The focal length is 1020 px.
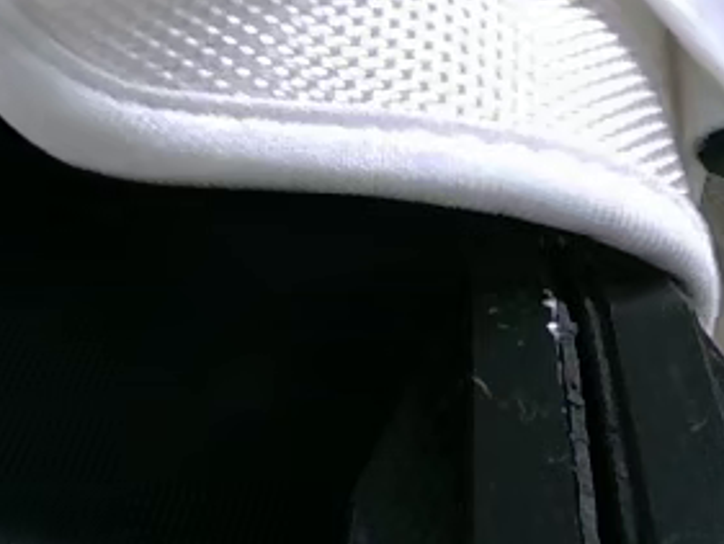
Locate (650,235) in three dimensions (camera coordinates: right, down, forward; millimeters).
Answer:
(23, -3, 78)

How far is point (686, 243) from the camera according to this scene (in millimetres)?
81

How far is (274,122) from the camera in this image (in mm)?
67

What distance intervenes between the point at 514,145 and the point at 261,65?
1.9 cm

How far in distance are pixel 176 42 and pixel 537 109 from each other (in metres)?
0.027

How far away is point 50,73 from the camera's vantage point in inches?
2.80

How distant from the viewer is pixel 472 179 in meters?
0.073

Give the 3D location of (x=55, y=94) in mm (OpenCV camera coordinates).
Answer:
(-21, -12, 71)

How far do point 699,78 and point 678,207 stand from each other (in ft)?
0.035

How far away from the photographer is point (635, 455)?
0.060m

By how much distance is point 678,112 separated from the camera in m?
0.082

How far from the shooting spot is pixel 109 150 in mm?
70

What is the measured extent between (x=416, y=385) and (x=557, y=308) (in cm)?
1.1

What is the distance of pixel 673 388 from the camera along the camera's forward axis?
0.064m

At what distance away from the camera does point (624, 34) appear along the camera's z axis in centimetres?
7.9

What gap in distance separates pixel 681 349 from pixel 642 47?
27 mm

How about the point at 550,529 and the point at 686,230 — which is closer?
the point at 550,529

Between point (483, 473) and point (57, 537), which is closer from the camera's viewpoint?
point (483, 473)

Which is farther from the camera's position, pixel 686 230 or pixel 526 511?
pixel 686 230

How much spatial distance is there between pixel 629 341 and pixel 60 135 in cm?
4.1

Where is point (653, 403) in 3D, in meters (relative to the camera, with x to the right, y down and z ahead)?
(0.018, 0.008, 0.063)
